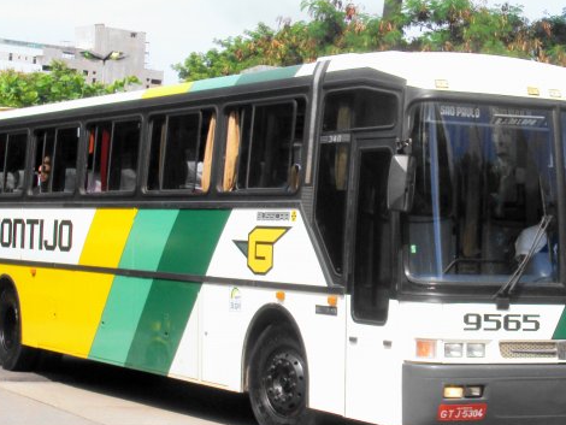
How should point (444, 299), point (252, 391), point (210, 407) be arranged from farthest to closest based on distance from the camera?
point (210, 407), point (252, 391), point (444, 299)

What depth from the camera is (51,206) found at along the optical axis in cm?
1604

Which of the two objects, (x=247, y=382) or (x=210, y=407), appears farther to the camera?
(x=210, y=407)

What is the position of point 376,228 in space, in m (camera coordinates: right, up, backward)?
(0.74, -0.12, -10.43)

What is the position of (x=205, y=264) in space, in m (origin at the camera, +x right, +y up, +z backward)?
(-0.75, -0.50, -12.82)

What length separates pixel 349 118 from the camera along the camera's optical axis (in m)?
10.9

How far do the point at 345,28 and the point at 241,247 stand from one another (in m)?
12.9

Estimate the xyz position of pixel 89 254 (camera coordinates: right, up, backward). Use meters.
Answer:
(-2.21, -0.48, -15.13)

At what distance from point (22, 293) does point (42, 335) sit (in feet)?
2.74

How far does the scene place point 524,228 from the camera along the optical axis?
33.4ft

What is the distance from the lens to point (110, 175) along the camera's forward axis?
14.8 m

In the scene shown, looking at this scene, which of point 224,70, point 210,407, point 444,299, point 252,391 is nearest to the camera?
point 444,299

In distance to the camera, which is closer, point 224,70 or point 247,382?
point 247,382

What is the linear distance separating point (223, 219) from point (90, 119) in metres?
3.56

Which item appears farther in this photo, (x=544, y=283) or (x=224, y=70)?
(x=224, y=70)

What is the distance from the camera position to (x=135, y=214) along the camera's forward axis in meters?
14.1

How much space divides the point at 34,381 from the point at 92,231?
246cm

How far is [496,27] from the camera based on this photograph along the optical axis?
2252cm

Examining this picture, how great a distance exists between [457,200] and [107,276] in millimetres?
5827

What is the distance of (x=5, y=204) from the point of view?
1720 cm

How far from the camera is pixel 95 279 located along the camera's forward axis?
15.0 m

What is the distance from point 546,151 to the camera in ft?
34.0

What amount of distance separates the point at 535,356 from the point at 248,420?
399 centimetres
